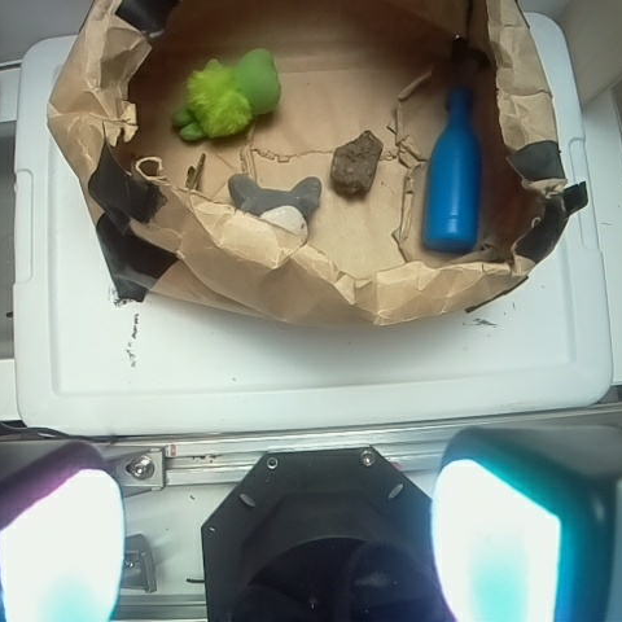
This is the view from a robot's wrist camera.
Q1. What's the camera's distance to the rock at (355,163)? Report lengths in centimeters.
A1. 27.6 centimeters

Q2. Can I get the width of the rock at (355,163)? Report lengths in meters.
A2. 0.029 meters

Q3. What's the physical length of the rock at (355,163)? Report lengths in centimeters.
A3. 4.1 centimeters

